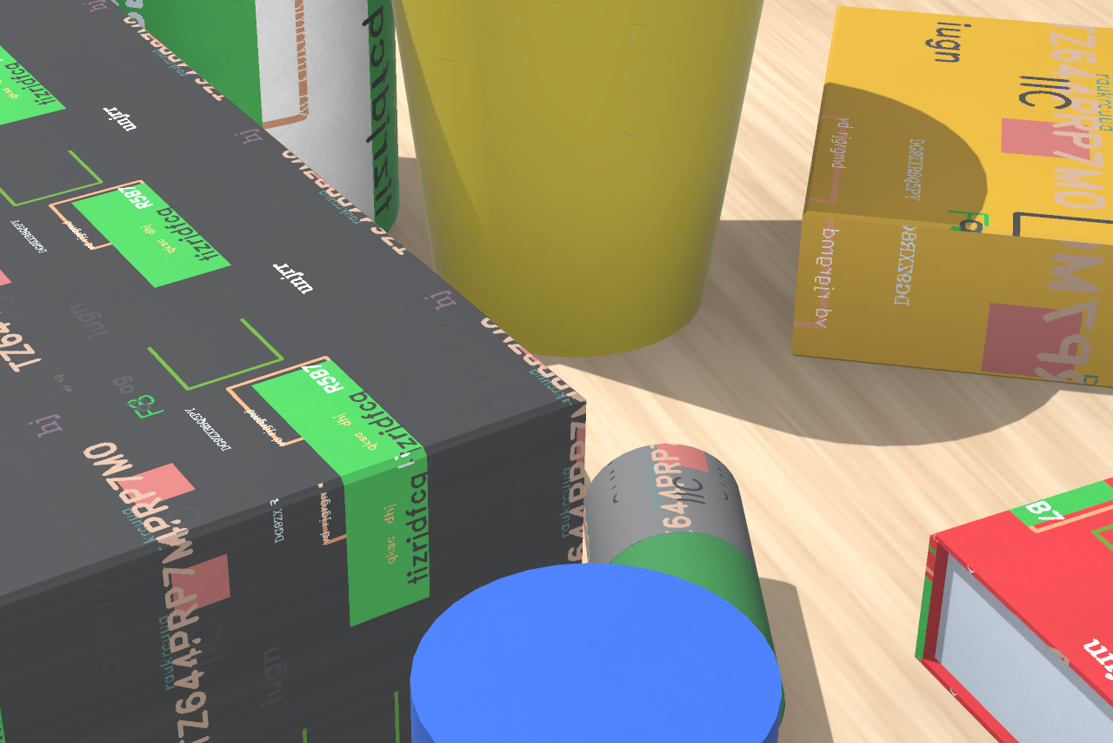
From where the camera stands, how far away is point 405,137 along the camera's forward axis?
51.6 centimetres

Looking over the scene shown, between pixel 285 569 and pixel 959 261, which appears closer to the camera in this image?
pixel 285 569

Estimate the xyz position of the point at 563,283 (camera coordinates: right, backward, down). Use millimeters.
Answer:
(1, -429, -16)

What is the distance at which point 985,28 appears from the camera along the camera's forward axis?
19.43 inches

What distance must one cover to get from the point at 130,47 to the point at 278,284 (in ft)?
0.255

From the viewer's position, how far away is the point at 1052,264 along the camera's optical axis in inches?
16.59

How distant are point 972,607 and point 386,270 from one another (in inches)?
4.30

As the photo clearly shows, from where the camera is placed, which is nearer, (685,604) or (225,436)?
(685,604)

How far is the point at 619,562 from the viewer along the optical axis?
351mm

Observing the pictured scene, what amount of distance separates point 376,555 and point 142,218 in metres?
0.069

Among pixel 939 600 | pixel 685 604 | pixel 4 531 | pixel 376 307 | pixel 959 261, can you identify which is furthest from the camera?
pixel 959 261

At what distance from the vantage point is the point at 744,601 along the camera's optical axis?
342 millimetres

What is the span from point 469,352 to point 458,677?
4.14 inches

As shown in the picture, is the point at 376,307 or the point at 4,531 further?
the point at 376,307

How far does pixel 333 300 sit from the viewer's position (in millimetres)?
299

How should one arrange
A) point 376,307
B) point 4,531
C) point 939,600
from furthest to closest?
point 939,600 > point 376,307 > point 4,531

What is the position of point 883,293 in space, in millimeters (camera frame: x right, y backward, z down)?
(61, -430, -14)

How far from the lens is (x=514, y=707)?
0.604 ft

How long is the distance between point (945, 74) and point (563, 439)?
0.218m

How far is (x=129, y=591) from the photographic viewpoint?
255 mm

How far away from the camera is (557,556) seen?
0.292 meters

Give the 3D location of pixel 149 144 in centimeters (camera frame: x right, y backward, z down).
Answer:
(-5.9, -33.4, -3.3)
